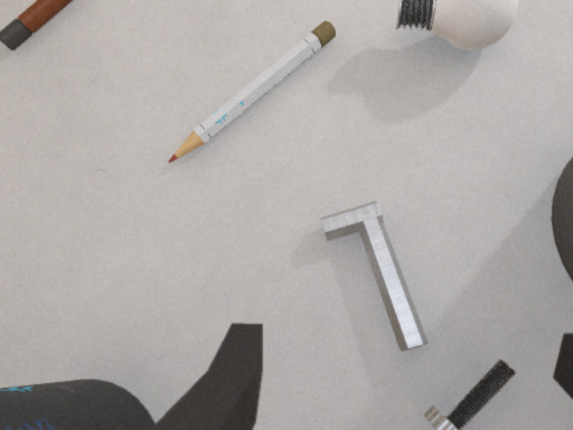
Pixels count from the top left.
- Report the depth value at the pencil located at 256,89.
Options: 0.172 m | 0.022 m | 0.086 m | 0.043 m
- 0.172 m
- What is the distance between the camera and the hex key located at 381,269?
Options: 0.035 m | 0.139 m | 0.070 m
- 0.139 m
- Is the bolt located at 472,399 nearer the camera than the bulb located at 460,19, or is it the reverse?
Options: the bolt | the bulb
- the bolt
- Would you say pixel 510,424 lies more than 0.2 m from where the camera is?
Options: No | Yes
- No
